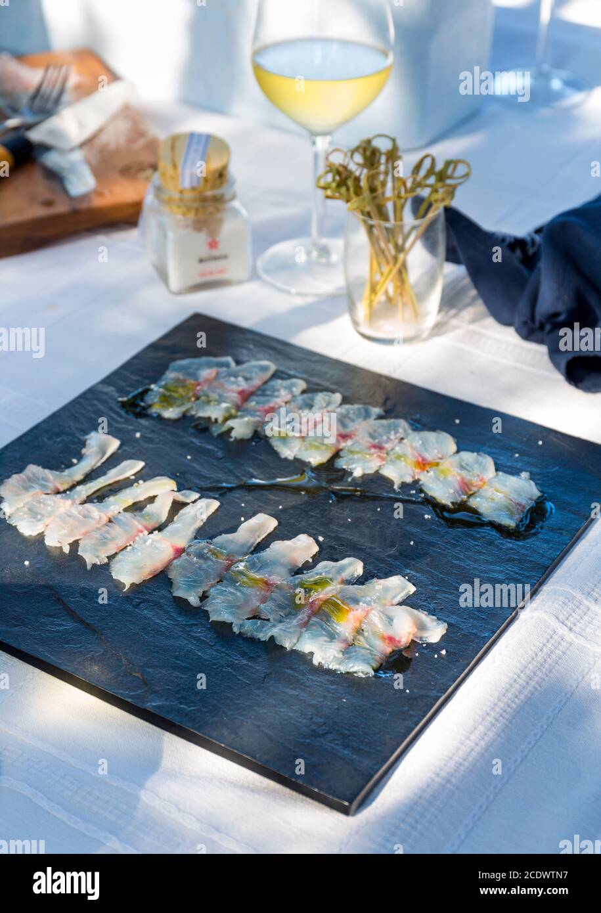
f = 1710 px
Check the length of the salt jar. In mm, please. Format: JSON
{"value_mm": 92}
Does the width of the gold foil jar lid exceed 70 millimetres? Format: JSON
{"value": false}
Longest visible extent of the raw fish carpaccio slice at column 60, row 503 in mm? Format: JSON
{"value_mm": 72}
I'd like to know the width of the salt jar. In mm, please. Format: JSON
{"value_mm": 62}
checking depth order, the raw fish carpaccio slice at column 60, row 503 or the glass stem at column 319, row 194 nearer the camera? Format: JSON
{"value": "raw fish carpaccio slice"}
